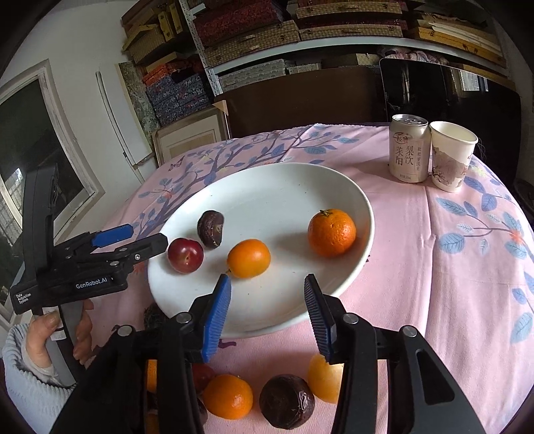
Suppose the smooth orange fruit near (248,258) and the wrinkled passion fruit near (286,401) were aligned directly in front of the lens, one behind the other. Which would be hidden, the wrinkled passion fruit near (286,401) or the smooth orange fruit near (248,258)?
The smooth orange fruit
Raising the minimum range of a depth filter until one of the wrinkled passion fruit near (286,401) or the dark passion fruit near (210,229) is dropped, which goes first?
The wrinkled passion fruit
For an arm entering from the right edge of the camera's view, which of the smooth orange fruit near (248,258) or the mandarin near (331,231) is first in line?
The mandarin
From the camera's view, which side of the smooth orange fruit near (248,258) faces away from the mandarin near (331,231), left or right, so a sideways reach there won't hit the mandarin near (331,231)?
Left
